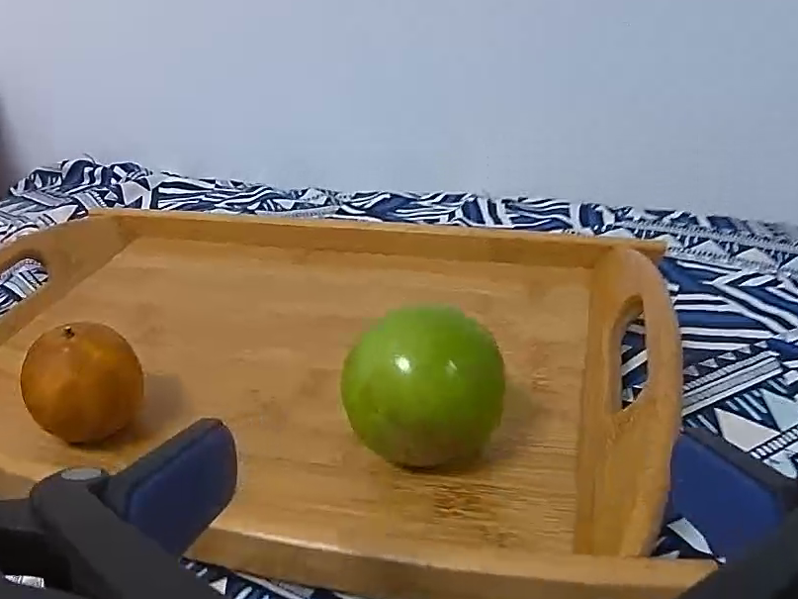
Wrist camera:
Input: Looking at this photo, which side of the bright orange at pixel (82, 381) holds the green apple, right or left?
Output: right
Input: Suppose the bright orange at pixel (82, 381) and the green apple swapped positions. From the camera's view, which side of the green apple would the bright orange at pixel (82, 381) sit on, right or left?
Output: right
